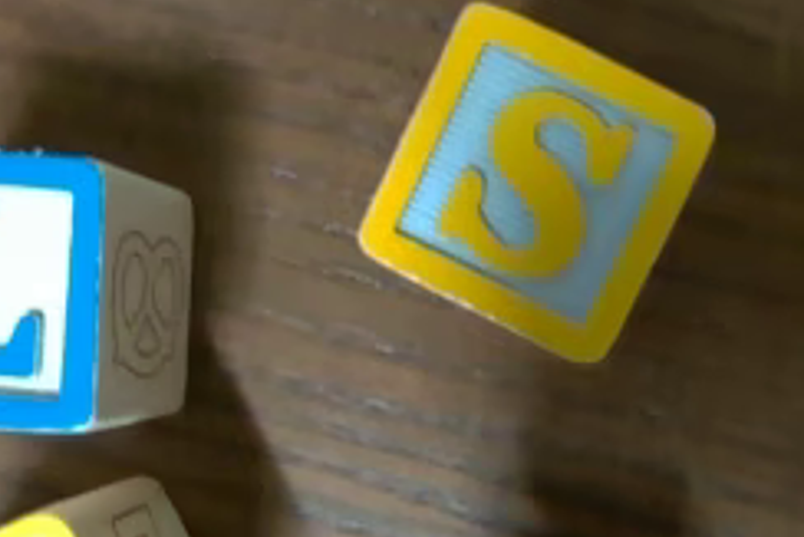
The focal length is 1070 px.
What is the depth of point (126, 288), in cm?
12.3
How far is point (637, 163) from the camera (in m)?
0.113
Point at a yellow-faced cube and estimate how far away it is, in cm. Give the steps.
Location: (551, 153)
Edge pixels: (473, 308), (598, 57)
Span in pixels = √((598 − 473)² + (308 − 57)²) = 280 px
Actual span ≈ 2.9 cm
Distance = focal length × actual span / span in pixels = 1070 × 2.9 / 280 = 11.1 cm
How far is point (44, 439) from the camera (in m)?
0.147
